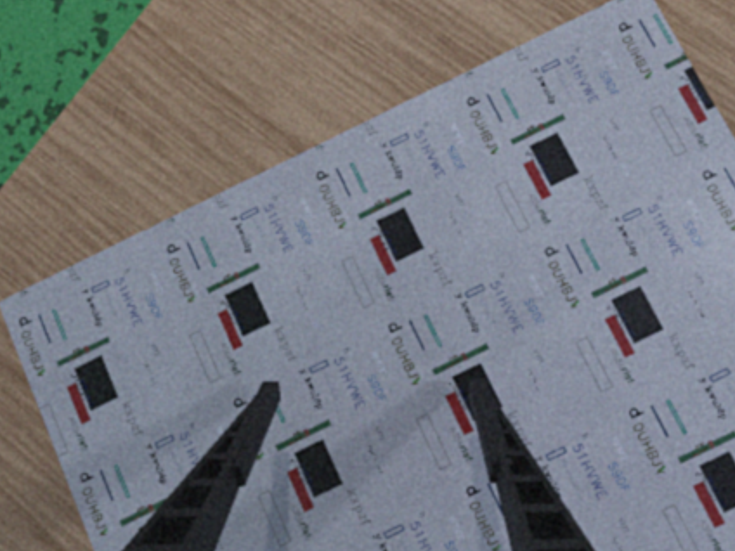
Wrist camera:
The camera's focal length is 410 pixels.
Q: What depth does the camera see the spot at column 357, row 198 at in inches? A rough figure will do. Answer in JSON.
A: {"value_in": 7}
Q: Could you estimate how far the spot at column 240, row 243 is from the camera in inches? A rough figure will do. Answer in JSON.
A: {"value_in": 7}
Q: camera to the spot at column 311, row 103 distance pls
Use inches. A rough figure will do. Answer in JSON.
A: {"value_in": 7}
